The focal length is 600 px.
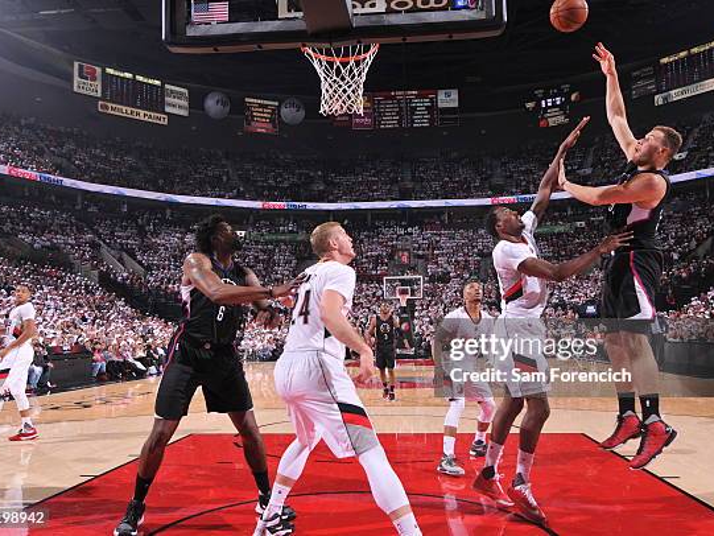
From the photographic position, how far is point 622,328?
4.18 m

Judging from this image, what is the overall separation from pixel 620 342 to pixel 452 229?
3225 cm

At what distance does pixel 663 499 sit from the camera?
5.09 metres

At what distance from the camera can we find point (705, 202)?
29.0 metres

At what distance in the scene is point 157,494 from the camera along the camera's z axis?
552 cm

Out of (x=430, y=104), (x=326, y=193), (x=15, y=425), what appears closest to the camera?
(x=15, y=425)

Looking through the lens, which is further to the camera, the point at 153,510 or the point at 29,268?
the point at 29,268

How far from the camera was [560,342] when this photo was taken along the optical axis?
807 centimetres

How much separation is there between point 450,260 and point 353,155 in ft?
31.9

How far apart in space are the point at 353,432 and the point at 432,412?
7631 millimetres

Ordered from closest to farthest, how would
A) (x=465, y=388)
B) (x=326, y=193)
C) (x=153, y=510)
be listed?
(x=153, y=510) → (x=465, y=388) → (x=326, y=193)

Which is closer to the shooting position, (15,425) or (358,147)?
(15,425)

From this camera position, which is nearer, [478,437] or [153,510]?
[153,510]

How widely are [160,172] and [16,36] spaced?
9.18 metres

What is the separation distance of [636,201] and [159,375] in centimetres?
1875

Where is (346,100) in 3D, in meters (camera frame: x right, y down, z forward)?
(-0.26, -4.08, 14.65)

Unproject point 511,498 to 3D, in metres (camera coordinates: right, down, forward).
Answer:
(1.20, 1.78, 4.63)

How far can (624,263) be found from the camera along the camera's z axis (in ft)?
13.7

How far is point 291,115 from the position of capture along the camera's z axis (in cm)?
3231

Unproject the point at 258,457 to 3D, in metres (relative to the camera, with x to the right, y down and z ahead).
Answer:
(-0.79, 1.51, 4.80)

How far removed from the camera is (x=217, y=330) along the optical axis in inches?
186

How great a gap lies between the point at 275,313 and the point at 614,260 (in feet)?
8.50

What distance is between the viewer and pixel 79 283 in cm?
2504
